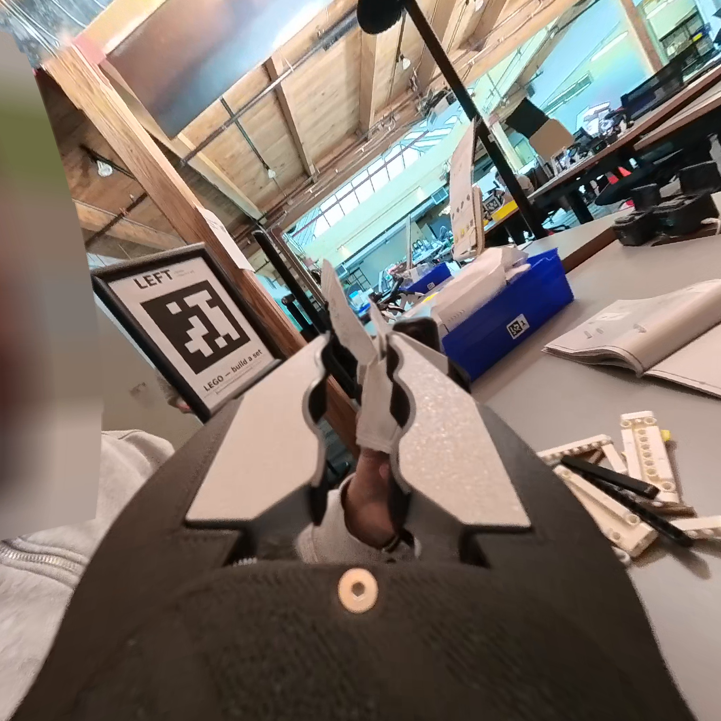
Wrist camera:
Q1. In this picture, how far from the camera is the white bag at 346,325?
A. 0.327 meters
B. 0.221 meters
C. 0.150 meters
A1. C

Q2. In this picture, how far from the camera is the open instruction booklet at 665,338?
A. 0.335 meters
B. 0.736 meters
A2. A

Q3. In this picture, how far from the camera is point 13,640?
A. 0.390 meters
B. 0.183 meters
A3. B

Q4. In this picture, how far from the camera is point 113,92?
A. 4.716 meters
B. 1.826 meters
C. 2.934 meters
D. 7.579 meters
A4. B

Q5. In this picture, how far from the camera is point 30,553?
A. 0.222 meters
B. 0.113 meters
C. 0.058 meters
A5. A

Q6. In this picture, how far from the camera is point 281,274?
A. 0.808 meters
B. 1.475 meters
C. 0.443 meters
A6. A

